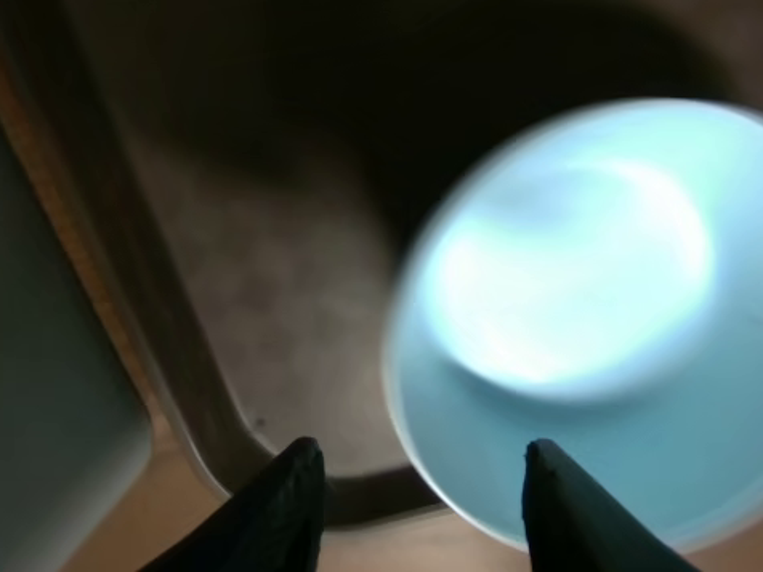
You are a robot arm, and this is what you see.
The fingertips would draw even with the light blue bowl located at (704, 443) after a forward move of 0.041 m.
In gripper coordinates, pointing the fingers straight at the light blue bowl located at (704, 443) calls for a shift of 0.082 m to the right and 0.032 m down.
